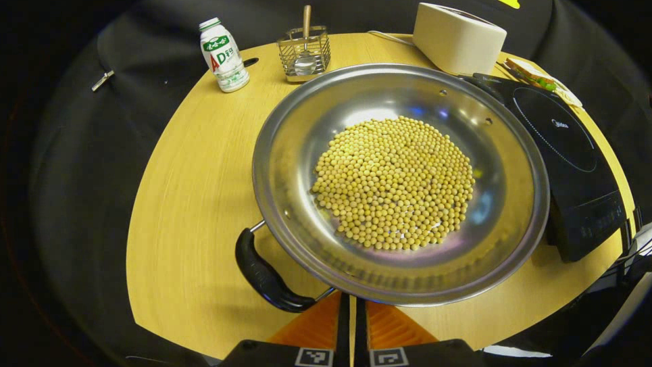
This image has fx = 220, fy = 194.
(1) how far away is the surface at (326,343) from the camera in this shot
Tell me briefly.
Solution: About 2.9 in.
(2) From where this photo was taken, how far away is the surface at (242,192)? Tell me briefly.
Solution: 10.1 in.
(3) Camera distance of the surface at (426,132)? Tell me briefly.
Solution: About 8.8 in from the camera.
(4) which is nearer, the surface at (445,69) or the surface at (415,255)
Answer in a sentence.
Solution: The surface at (415,255) is closer.
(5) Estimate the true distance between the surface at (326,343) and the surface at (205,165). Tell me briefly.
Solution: ~11.8 in
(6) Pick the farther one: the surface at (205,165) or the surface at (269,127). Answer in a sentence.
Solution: The surface at (205,165) is further away.
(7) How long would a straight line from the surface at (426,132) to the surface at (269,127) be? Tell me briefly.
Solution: Best guess: 6.6 in.
